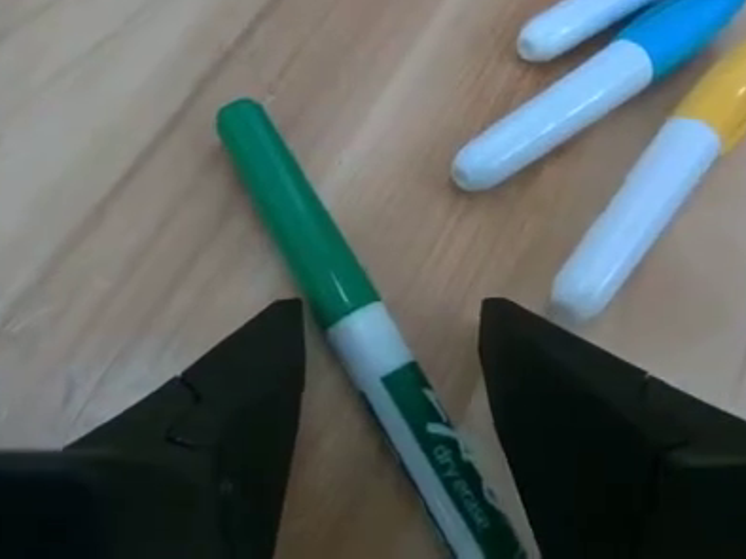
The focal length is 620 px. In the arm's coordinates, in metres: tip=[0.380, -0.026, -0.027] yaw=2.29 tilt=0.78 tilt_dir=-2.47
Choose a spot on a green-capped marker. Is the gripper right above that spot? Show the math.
Green-capped marker: at (320, 264)
Spot straight below the gripper: (395, 330)
Gap right in the picture ≈ -0.014 m
Gap up in the picture ≈ 0.004 m
Picture right, in the arm's axes = (cos(yaw), sin(yaw)) = (cos(2.29), sin(2.29)) = (-0.659, 0.752)
Picture up, in the arm's axes = (-sin(yaw), cos(yaw)) = (-0.752, -0.659)
Move = gap right · picture right + gap up · picture up = -0.014 · (-0.659, 0.752) + 0.004 · (-0.752, -0.659) = (0.006, -0.013) m
New position = tip + move = (0.380, -0.026) + (0.006, -0.013) = (0.386, -0.039) m
Length of the move = √(0.006² + (-0.013)²) = 0.014 m
Lined up (within 0.02 m)? 0.014 < 0.02, so yes
